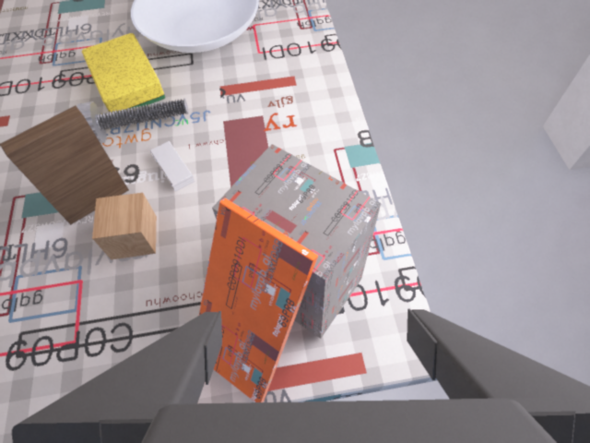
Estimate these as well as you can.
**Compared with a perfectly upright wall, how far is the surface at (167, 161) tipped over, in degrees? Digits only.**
90

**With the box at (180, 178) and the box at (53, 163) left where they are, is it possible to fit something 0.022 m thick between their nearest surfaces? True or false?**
True.

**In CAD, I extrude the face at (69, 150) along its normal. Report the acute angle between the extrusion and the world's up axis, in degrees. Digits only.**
90

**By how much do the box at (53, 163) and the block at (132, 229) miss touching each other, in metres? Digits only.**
0.026

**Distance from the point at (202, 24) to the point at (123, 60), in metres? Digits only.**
0.137

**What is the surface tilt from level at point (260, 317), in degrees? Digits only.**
62

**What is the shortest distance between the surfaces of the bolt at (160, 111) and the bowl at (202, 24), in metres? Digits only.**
0.082

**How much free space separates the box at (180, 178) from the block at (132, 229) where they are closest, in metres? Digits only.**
0.035

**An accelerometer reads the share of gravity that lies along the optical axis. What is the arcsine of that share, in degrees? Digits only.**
59

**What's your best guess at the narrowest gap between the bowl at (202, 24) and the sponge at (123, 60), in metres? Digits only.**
0.009

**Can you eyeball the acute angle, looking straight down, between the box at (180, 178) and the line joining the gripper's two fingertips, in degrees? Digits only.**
57

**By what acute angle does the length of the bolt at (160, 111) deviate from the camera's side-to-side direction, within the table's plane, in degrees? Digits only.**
13

